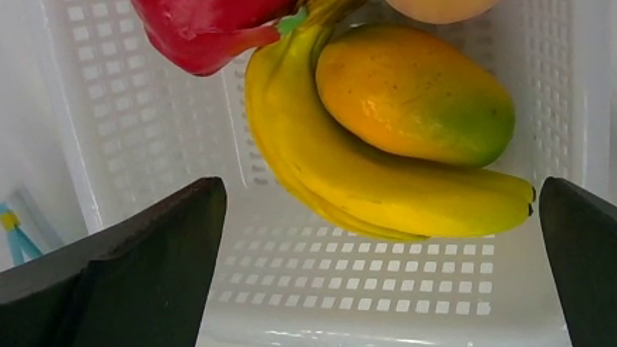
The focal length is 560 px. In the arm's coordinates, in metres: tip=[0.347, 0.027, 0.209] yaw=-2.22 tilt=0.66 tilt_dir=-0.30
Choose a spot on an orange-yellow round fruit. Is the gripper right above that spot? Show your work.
Orange-yellow round fruit: pixel (395, 83)
Where the gripper would land: (452, 90)
Offset right in the image ≈ -0.027 m
Offset up in the image ≈ 0.004 m
Image right, in the arm's axes = (cos(yaw), sin(yaw)) = (cos(-2.22), sin(-2.22)) = (-0.605, -0.797)
Image up, in the arm's axes = (-sin(yaw), cos(yaw)) = (0.797, -0.605)
Move = offset right * image right + offset up * image up = -0.027 * (-0.605, -0.797) + 0.004 * (0.797, -0.605) = (0.020, 0.019) m
New position = tip + move = (0.347, 0.027) + (0.020, 0.019) = (0.367, 0.046) m
Distance to move = sqrt(0.020^2 + 0.019^2) = 0.028 m
Lined up (within 0.02 m)? 0.028 >= 0.02, so no
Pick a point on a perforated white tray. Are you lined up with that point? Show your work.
Perforated white tray: pixel (148, 127)
Where the gripper would land: (452, 90)
Offset right in the image ≈ -0.177 m
Offset up in the image ≈ -0.029 m
Image right, in the arm's axes = (cos(yaw), sin(yaw)) = (cos(-2.22), sin(-2.22)) = (-0.605, -0.797)
Image up, in the arm's axes = (-sin(yaw), cos(yaw)) = (0.797, -0.605)
Move = offset right * image right + offset up * image up = -0.177 * (-0.605, -0.797) + (-0.029) * (0.797, -0.605) = (0.084, 0.159) m
New position = tip + move = (0.347, 0.027) + (0.084, 0.159) = (0.431, 0.186) m
Distance to move = sqrt(0.084^2 + 0.159^2) = 0.180 m
Lined up (within 0.02 m)? 0.180 >= 0.02, so no
